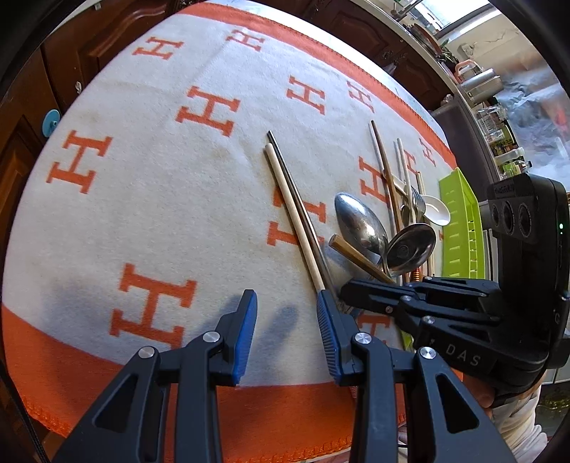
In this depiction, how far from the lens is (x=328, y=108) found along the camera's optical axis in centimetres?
20.9

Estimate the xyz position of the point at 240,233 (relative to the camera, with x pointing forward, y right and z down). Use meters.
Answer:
(0.141, -0.028, -0.004)

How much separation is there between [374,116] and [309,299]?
259 millimetres

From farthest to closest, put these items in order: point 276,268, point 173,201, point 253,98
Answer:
point 253,98 > point 276,268 > point 173,201

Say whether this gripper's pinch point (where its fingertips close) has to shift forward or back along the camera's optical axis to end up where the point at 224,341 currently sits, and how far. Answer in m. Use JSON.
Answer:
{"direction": "back", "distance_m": 0.054}

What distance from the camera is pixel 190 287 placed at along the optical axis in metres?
0.120

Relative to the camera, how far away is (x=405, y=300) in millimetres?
116

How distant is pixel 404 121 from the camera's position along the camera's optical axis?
0.992 feet

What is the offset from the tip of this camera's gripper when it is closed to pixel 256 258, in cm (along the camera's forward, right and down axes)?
(1.2, -1.8, -2.3)

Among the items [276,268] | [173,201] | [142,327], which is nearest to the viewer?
[142,327]

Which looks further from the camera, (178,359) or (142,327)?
(142,327)

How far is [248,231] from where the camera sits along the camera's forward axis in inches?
5.64

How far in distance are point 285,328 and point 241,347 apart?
0.068 meters

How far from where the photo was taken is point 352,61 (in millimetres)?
288

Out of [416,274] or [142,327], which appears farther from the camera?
[416,274]

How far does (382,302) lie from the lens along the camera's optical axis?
128mm

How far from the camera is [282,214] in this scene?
0.515 feet

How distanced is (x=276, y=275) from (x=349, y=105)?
0.754ft

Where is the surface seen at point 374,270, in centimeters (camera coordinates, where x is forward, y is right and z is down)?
(16.8, 7.5, 2.5)

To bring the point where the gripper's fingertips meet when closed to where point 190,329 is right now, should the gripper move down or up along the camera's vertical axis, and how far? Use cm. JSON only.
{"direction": "down", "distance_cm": 1.9}

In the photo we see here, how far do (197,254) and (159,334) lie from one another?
0.185 ft

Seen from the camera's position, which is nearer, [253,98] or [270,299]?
[270,299]

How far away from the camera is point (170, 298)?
11.3 cm

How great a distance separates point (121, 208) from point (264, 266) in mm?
103

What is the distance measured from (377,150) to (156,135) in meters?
0.234

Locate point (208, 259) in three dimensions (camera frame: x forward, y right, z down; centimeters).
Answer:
(12.8, -4.6, 1.2)

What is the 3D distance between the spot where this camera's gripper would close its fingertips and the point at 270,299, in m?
0.014
